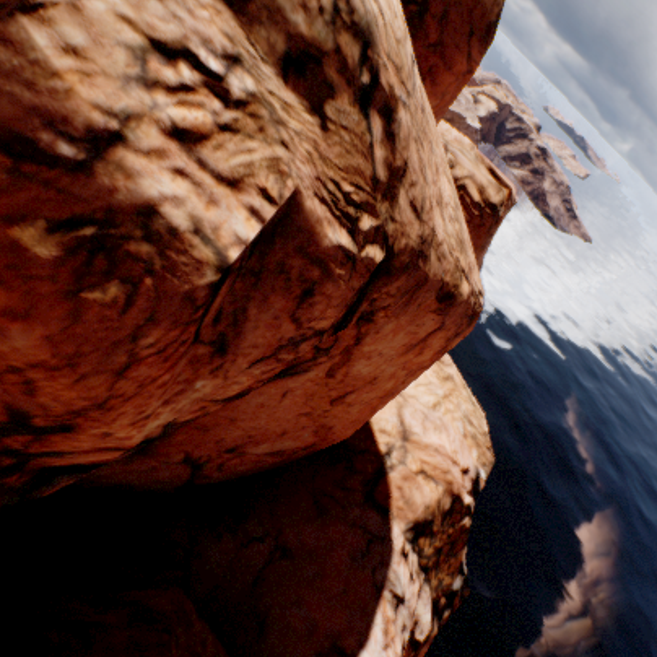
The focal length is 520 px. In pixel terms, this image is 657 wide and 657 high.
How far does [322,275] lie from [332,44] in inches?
138

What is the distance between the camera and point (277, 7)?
7.11 m

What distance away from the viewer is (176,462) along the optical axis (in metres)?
13.0

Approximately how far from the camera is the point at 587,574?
47083mm

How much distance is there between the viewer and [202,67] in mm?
6063

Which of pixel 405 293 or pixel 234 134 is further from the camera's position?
pixel 405 293

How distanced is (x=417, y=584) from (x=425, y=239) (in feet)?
40.7

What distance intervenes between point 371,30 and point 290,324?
5059 millimetres

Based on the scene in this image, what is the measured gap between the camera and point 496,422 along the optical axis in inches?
2118

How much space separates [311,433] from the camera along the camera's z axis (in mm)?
14917

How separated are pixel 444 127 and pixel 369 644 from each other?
2967cm

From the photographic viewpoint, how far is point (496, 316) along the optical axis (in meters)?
70.0

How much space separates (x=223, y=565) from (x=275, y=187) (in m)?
12.1

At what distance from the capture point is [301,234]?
7.29 metres

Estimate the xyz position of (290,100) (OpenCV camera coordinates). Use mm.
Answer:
(-504, -3216, 7354)

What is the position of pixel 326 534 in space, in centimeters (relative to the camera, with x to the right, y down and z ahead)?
(0, 649, 1663)

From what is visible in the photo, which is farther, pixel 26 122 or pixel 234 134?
pixel 234 134

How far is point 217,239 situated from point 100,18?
2286mm

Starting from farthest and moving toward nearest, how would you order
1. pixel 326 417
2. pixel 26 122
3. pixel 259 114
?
pixel 326 417
pixel 259 114
pixel 26 122

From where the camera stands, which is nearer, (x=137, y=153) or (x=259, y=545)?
(x=137, y=153)

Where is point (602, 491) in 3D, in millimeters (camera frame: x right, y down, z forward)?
(32135, 19080, 58149)

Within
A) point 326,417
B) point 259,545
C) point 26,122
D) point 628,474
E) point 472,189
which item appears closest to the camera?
point 26,122

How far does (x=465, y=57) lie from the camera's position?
52.1ft
